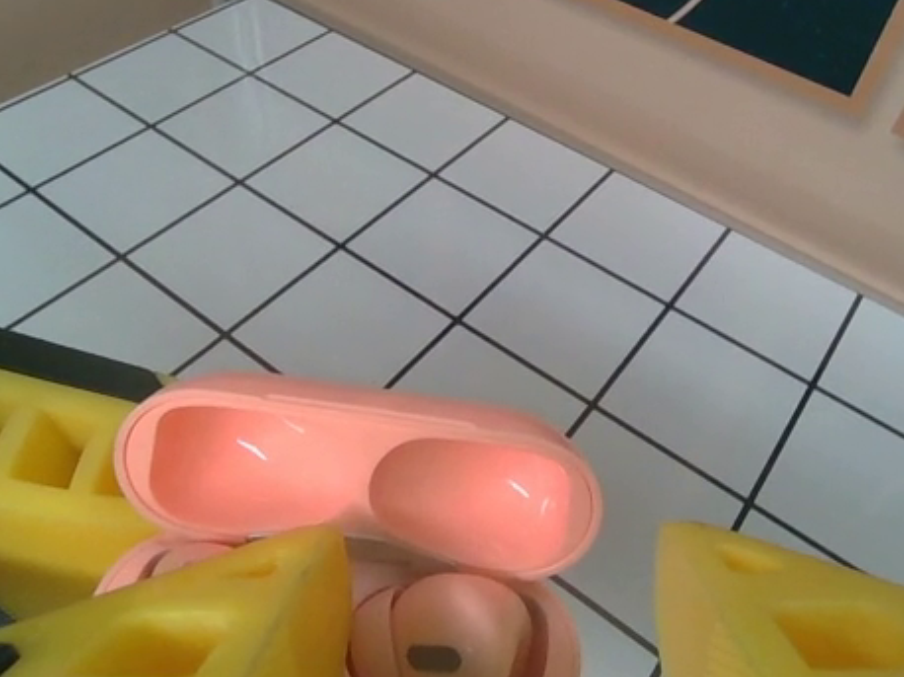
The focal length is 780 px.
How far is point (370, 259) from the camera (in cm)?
52.2
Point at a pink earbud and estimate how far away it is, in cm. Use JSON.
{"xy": [439, 640], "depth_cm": 8.9}
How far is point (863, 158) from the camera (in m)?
0.518
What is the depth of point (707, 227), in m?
0.571
